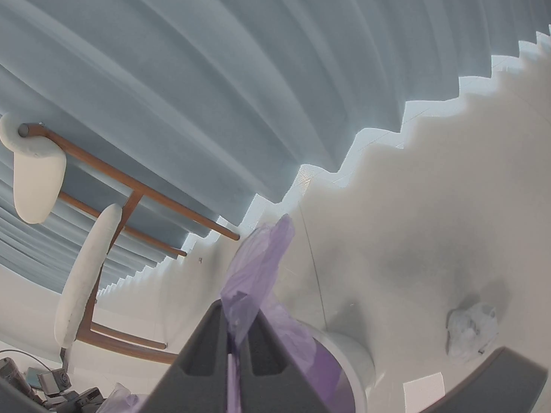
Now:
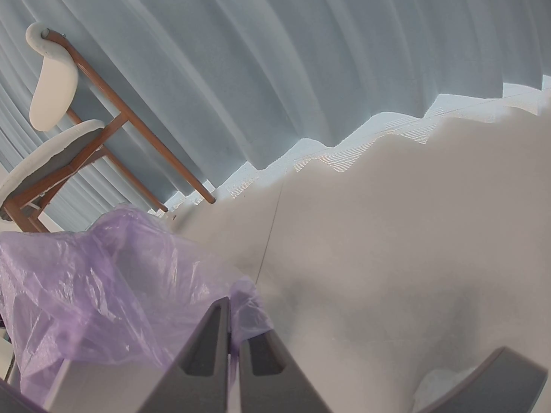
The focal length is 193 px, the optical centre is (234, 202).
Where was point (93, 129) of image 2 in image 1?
[119, 221]
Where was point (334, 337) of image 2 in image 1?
[390, 313]
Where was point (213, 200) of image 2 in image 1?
[237, 236]
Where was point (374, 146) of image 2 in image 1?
[364, 159]
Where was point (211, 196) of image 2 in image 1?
[234, 233]
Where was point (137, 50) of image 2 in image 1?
[130, 122]
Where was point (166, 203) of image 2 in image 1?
[182, 248]
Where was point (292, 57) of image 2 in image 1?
[298, 112]
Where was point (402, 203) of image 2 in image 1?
[402, 209]
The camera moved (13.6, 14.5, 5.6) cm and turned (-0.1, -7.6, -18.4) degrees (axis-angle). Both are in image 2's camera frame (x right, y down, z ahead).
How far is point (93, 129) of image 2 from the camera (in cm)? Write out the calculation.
In image 1: (119, 221)
Lens distortion: too large to triangulate
Estimated depth ≈ 40.5 cm
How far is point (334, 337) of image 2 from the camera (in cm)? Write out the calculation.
In image 1: (390, 313)
Lens distortion: too large to triangulate
Estimated depth ≈ 19.2 cm
